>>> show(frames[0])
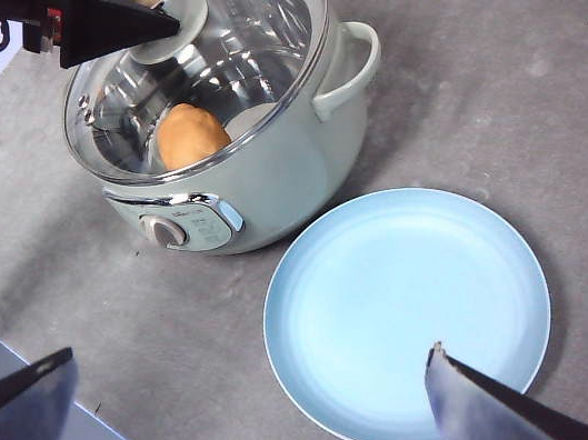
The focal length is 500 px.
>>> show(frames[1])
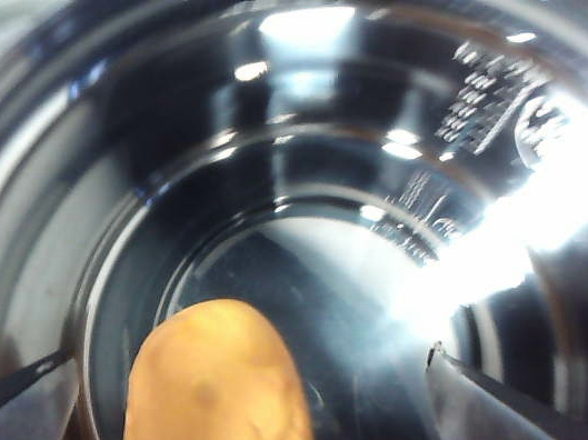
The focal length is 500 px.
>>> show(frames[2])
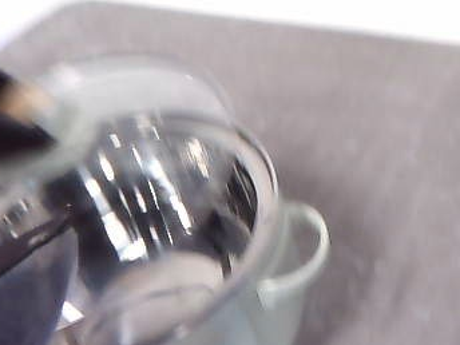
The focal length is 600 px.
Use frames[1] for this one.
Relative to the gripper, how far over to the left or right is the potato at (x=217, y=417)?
left: 1.0 cm
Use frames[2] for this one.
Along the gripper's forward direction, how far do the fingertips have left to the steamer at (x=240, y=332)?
19.4 cm
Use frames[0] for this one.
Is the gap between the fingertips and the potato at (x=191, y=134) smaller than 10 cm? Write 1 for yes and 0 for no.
0
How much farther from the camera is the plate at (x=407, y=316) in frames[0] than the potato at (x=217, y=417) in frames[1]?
24.4 cm
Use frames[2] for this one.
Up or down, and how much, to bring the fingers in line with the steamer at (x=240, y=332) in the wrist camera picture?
down: 19.6 cm
